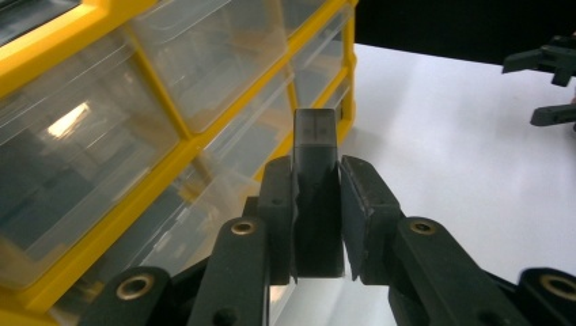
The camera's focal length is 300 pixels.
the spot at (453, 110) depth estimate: 47.5 centimetres
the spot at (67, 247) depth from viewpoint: 15.5 centimetres
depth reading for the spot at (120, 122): 15.6 centimetres
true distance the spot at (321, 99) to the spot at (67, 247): 28.1 centimetres
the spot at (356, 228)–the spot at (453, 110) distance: 47.9 centimetres
